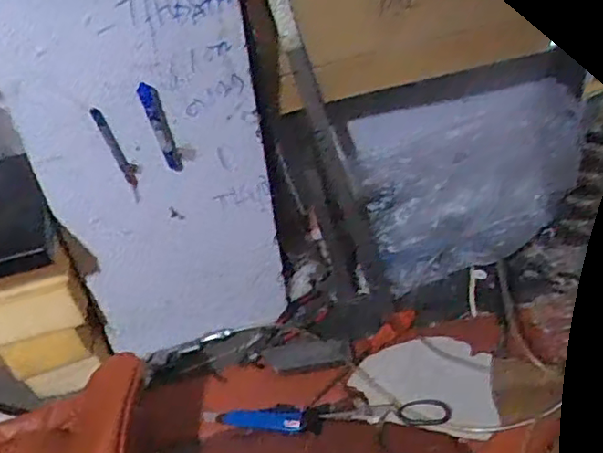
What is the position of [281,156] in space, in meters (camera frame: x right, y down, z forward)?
(-0.034, -0.119, 1.056)

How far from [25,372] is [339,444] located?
1.655ft

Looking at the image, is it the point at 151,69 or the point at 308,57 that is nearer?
the point at 151,69

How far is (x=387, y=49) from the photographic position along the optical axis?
0.943 m

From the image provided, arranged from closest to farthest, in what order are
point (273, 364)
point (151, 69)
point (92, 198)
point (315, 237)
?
point (151, 69)
point (92, 198)
point (273, 364)
point (315, 237)

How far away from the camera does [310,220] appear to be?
117.6cm

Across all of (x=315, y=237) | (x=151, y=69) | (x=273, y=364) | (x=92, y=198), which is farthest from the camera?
(x=315, y=237)

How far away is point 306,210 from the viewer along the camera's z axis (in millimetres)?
1160

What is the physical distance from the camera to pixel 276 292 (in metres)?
1.087

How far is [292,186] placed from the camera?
43.93 inches

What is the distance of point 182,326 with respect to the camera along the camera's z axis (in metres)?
1.065

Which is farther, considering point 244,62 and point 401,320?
point 401,320

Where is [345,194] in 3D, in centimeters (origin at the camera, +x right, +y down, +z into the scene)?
(8.2, -6.0, 115.6)

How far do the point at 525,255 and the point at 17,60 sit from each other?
872 millimetres

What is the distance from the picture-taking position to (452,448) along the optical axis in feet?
2.959

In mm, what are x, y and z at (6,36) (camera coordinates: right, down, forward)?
(-355, -229, 745)

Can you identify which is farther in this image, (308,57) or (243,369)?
(243,369)

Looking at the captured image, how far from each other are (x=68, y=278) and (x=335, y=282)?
466 mm

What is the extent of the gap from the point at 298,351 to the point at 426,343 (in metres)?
0.215

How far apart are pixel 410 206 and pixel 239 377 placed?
1.388ft

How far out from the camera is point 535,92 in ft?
3.571

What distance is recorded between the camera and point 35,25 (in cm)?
74.8

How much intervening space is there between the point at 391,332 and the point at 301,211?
280 millimetres
